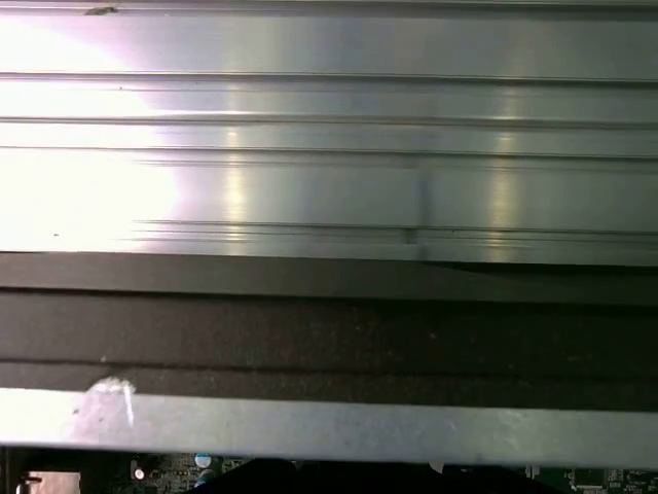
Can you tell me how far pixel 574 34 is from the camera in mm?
210

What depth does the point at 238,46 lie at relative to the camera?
0.220 metres

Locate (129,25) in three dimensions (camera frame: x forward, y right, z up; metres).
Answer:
(0.222, -0.109, 0.125)

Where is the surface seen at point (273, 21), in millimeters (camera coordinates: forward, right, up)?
(218, -29, 125)

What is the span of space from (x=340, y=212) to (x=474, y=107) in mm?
90

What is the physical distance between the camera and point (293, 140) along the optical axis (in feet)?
0.725

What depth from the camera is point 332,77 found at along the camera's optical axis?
0.219 m

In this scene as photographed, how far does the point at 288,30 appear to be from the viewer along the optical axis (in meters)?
0.218

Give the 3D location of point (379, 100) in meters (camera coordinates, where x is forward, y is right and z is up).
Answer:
(0.219, 0.028, 0.082)

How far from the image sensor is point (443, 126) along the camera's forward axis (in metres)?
0.217

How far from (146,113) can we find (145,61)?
29 millimetres

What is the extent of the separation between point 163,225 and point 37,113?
0.095 metres

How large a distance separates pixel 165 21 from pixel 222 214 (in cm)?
11.0

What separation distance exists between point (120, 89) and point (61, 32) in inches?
1.77

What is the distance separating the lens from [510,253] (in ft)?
0.712

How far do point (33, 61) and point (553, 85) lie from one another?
0.283 metres

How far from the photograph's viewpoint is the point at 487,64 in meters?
0.214

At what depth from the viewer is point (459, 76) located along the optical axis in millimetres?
213
